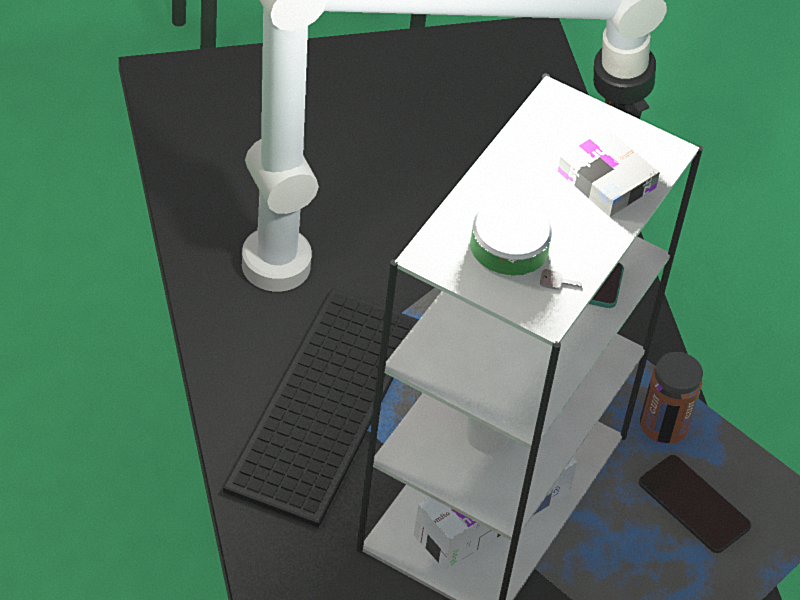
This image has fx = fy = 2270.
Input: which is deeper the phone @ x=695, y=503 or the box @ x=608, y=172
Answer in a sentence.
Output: I'd go with the phone.
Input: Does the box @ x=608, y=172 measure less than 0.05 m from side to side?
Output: no
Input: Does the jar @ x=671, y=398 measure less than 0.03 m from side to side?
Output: no
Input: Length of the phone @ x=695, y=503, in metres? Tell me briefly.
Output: Maybe 0.14 m.
